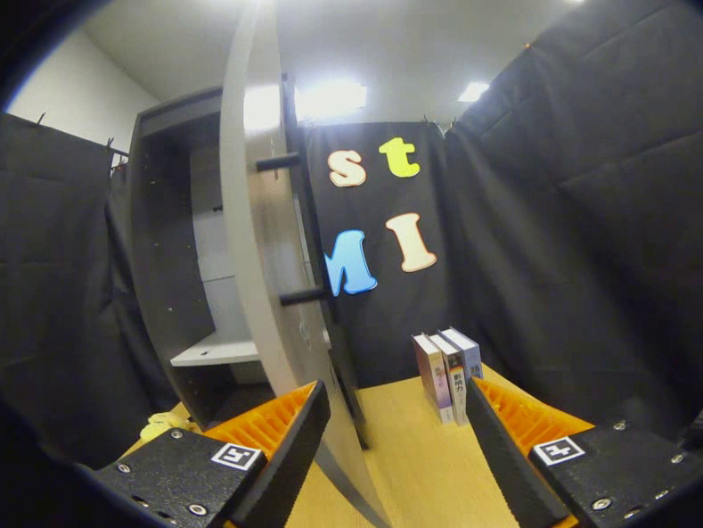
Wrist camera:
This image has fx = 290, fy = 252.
Input: What's nearer the camera in this picture, the wooden table at (x=419, y=473) or the pale shelf at (x=218, y=350)? Use a full sentence.
Output: Between the wooden table at (x=419, y=473) and the pale shelf at (x=218, y=350), the one that comes first in depth is the wooden table.
Input: What depth does the camera see the spot at pixel (x=478, y=313) at? Round it. Use a full sentence.
Output: The camera is separated from the spot at pixel (x=478, y=313) by 48 in.
Input: Let me know whether the spot at pixel (x=480, y=141) is farther from the camera than 70 in.
Output: nope
Input: How far from the camera would you say the spot at pixel (x=560, y=176) is? Round it. Use a full sentence.
Output: The distance between the lens and the spot at pixel (x=560, y=176) is 28 in.
